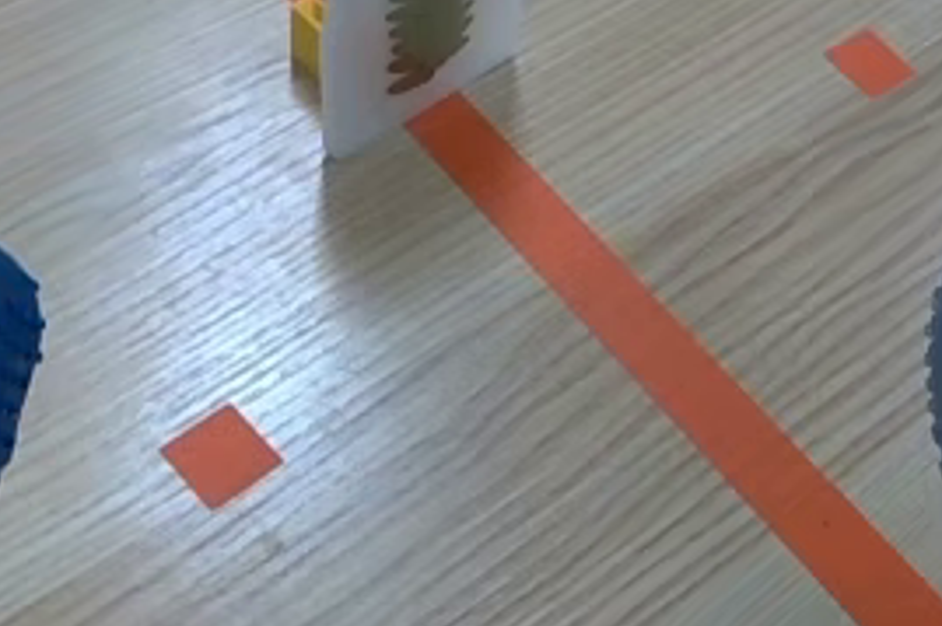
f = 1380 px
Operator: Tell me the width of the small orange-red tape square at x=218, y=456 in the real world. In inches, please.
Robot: roughly 0.7 in
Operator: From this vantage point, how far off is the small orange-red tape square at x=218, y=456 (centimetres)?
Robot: roughly 31.1 cm
